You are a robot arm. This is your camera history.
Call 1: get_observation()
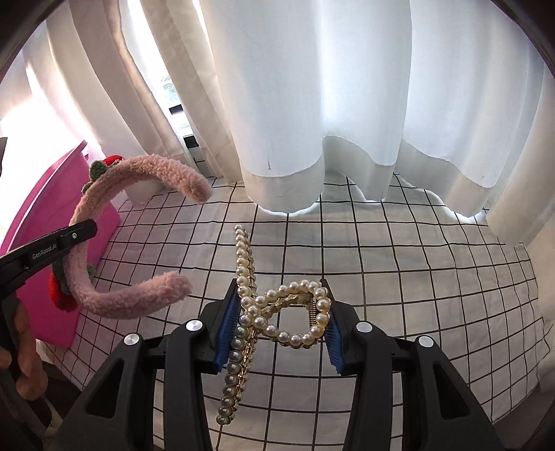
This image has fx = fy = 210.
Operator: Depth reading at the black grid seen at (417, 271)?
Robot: approx. 22.9cm
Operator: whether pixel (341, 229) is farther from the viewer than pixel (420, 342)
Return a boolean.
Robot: true
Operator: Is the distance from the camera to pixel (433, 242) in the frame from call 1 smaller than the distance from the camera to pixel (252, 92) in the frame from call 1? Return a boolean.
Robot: false
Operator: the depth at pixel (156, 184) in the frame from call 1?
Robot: approx. 38.5cm
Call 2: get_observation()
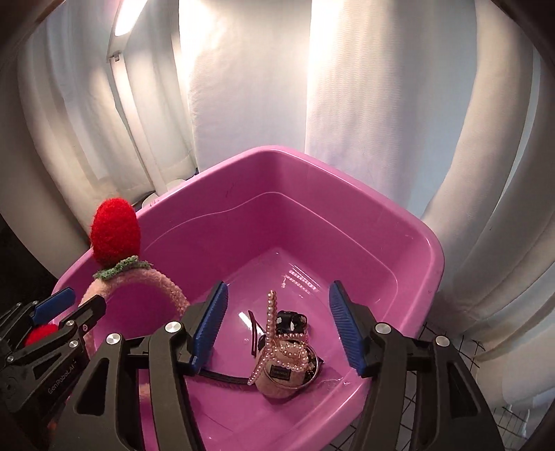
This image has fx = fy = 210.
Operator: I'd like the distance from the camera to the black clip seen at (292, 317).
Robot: approx. 28.5cm
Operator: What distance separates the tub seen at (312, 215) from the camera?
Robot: approx. 26.9cm
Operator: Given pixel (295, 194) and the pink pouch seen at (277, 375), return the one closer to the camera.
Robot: the pink pouch seen at (277, 375)
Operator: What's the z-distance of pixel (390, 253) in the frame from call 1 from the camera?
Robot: approx. 24.9cm
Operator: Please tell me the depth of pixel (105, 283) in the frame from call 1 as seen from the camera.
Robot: approx. 27.6cm
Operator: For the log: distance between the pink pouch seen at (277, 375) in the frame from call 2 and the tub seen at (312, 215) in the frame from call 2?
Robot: approx. 20.2cm
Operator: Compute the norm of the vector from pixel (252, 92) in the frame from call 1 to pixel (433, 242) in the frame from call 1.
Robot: approx. 29.6cm
